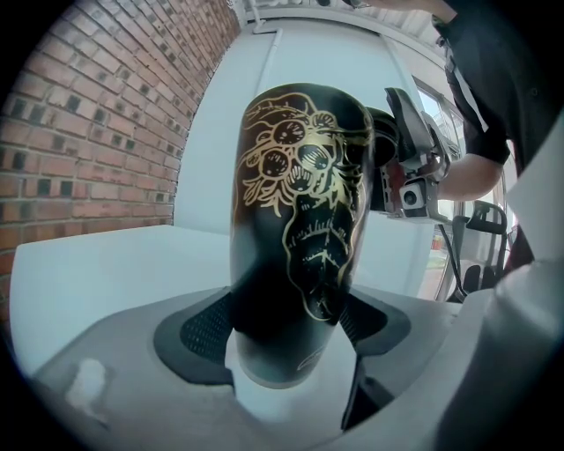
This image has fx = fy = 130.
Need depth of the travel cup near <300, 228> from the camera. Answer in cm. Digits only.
6.7
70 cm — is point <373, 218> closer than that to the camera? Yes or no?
Yes.
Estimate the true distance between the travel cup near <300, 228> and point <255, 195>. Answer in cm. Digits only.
3.0
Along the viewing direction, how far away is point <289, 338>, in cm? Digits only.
7.6
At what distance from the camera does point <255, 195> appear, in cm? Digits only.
7.1
